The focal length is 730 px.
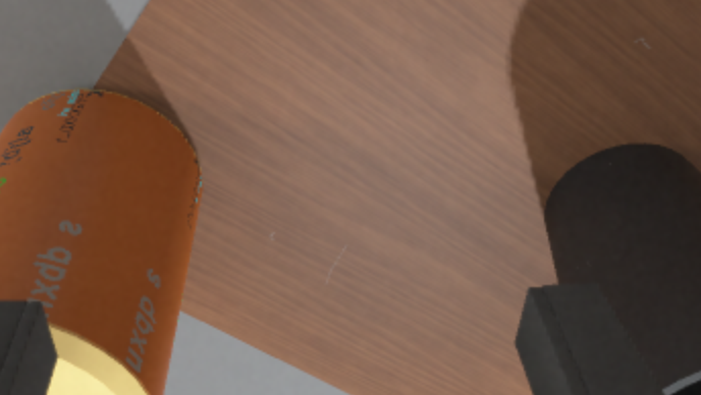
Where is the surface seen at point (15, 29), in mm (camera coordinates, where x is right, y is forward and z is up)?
(-109, 228, 54)

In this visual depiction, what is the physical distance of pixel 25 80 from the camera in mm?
239

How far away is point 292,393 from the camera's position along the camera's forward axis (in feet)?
1.137

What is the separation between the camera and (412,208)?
280mm

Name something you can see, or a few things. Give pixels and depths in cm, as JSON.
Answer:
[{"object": "can", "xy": [74, 247], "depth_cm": 18.0}]

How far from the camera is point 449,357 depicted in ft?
1.094

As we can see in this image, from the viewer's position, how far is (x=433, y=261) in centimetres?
29.7

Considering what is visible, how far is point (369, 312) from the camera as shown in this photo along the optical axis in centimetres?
31.4

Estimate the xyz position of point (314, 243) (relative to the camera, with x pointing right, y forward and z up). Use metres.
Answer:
(-0.014, 0.288, -0.018)

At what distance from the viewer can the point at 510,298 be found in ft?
1.023

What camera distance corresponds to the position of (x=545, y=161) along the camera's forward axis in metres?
0.269
